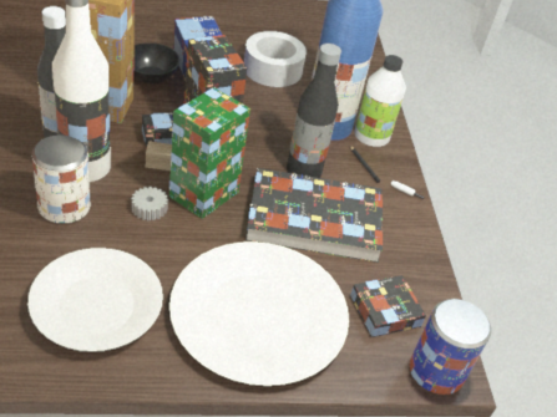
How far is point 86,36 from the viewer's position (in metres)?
1.005

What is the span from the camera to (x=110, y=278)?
101.7 cm

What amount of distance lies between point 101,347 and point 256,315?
20.9cm

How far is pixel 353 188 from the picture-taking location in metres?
1.185

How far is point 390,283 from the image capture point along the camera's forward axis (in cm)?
105.2

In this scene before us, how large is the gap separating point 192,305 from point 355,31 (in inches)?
19.36

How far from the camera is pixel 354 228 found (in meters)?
1.121

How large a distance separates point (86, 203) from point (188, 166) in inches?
6.22

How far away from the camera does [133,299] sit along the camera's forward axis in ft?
3.269

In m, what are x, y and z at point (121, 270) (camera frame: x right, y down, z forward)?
(-0.214, 0.085, 1.021)

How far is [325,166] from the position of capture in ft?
4.122

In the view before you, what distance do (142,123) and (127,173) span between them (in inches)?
4.17

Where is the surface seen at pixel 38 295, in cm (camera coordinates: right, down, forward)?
(-31.0, 11.2, 96.3)

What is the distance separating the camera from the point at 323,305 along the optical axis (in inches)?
40.42
